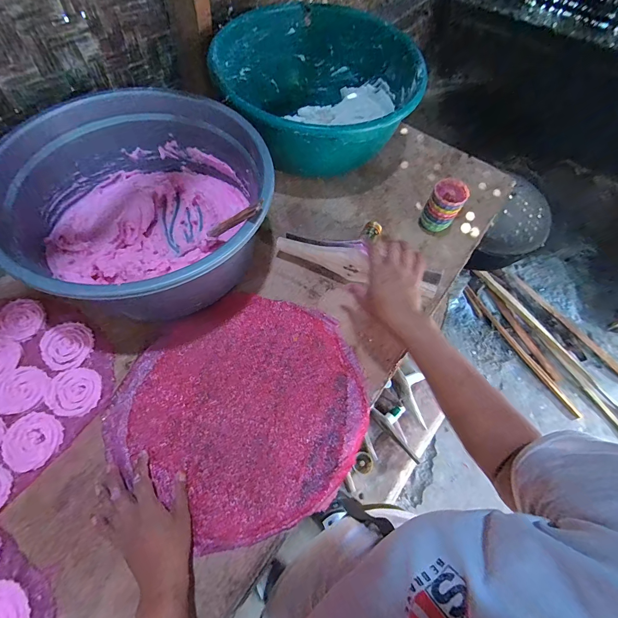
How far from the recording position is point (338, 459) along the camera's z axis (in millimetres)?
486

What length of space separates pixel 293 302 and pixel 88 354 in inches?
13.54

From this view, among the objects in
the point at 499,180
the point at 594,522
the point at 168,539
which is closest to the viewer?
the point at 594,522

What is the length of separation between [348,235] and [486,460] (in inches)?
17.95

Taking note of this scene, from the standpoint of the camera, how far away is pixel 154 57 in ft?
2.515

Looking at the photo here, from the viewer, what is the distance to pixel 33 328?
55.6 centimetres

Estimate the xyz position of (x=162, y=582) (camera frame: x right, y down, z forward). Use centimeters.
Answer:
(-15.8, 29.5, 36.5)

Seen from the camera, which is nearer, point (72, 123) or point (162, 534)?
point (162, 534)

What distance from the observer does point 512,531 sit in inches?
9.45

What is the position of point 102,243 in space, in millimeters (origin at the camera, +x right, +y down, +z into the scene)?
(-360, -114, 587)

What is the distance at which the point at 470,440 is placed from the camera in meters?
0.433

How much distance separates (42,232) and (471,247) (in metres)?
0.784

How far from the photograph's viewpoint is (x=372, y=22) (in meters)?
0.762

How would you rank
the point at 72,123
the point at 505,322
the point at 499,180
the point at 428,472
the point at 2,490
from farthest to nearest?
1. the point at 505,322
2. the point at 428,472
3. the point at 499,180
4. the point at 72,123
5. the point at 2,490

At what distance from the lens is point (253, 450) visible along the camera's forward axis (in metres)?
0.491

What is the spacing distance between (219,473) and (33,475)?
25.0 centimetres

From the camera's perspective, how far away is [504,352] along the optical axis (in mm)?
1621

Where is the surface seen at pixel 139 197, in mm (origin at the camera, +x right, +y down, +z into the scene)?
(-325, -213, 647)

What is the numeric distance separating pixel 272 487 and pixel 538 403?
1.484 m

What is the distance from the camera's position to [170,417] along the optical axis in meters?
0.503

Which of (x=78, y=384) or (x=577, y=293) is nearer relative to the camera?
(x=78, y=384)

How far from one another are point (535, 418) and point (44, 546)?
1728 millimetres

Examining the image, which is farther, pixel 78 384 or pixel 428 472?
pixel 428 472
